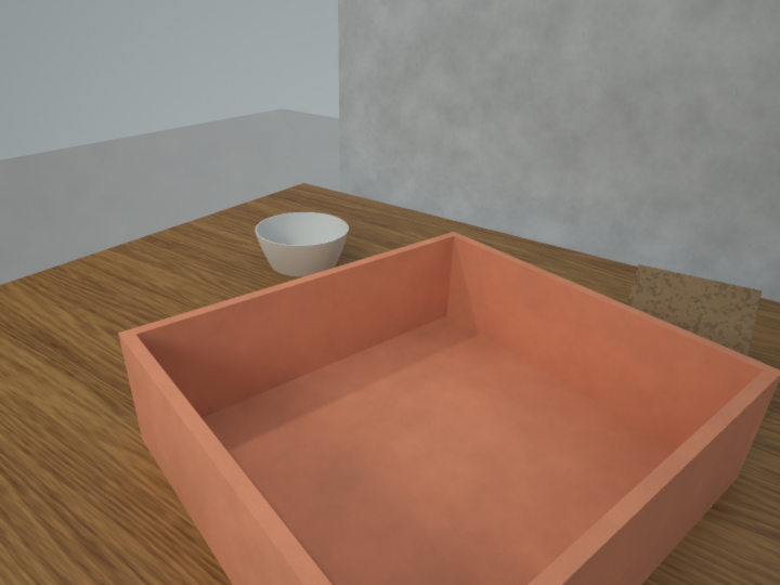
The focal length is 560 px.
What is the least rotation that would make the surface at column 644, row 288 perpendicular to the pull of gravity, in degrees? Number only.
40

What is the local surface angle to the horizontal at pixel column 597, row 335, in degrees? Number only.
90

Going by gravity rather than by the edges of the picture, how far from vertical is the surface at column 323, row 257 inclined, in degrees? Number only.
19

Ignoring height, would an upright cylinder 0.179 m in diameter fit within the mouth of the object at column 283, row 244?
no

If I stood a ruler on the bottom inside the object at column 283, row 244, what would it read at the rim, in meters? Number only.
0.035

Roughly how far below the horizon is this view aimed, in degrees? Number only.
28

